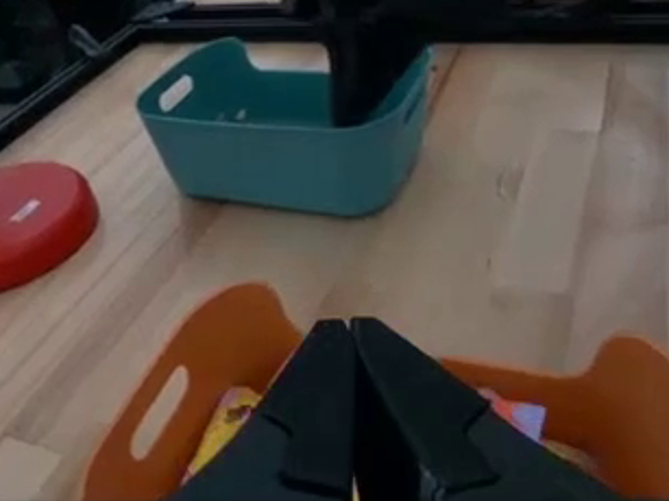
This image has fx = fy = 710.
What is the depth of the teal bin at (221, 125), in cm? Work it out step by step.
Real size: about 19.9 cm
Edge pixels: (141, 120), (422, 133)
Apparent size = sqrt((422 - 141)^2 + (133 - 120)^2) = 281 px
Distance = focal length * real size / apparent size = 710 * 19.9 / 281 = 50.3 cm
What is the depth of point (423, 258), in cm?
45.1
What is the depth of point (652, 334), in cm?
36.9
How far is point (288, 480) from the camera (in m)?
0.060
